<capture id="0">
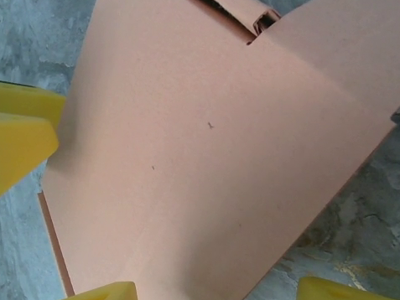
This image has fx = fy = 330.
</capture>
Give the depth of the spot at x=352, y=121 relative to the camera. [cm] It's roughly 7.7 centimetres from the lens.
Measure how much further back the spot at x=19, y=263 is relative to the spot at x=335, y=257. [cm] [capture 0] Estimated 27.3 centimetres.
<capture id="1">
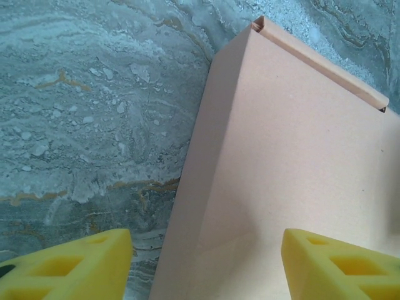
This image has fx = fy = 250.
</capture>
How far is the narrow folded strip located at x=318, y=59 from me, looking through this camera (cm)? Depth: 12.0 centimetres.
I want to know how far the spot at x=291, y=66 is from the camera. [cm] Roughly 11.3 centimetres from the viewpoint.
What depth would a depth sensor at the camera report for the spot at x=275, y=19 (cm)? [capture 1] About 16.5 centimetres from the camera.
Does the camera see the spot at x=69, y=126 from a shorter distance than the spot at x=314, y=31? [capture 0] No.
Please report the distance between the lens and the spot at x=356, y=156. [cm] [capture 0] I'd say 7.5 centimetres.
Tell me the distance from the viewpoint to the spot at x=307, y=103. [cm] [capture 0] About 8.3 centimetres from the camera.
